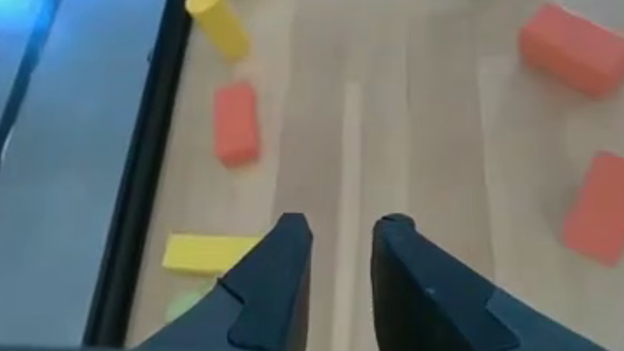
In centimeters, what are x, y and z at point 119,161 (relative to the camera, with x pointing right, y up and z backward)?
(-54.2, 4.0, -157.1)

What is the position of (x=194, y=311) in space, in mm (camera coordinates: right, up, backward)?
(-14, -16, -68)

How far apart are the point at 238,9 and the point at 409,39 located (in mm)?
164

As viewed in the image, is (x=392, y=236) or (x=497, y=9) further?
(x=497, y=9)

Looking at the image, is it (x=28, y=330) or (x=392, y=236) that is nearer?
(x=392, y=236)

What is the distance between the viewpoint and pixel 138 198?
42.1 cm

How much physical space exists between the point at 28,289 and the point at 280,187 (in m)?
1.334

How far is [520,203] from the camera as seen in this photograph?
0.343 metres

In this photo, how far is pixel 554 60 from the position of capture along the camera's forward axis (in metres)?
0.358

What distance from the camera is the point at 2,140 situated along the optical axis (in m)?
1.796

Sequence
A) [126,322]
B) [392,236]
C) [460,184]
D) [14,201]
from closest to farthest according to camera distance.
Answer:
[392,236] < [460,184] < [126,322] < [14,201]

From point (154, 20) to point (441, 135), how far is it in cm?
162.2

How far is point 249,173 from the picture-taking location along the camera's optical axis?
41.5cm

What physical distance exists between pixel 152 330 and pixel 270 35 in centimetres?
24.9

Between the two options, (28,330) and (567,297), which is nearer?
(567,297)

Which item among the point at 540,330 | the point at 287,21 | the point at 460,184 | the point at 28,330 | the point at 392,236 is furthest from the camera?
the point at 28,330

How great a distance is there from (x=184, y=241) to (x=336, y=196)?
0.357ft

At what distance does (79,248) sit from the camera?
148.0 centimetres

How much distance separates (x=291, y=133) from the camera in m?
0.419

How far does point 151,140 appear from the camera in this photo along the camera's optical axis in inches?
17.48

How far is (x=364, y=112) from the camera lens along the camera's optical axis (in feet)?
1.332

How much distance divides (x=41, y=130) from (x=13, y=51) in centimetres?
46.8

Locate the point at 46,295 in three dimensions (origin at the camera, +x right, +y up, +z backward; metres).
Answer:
(-0.688, -0.311, -1.450)
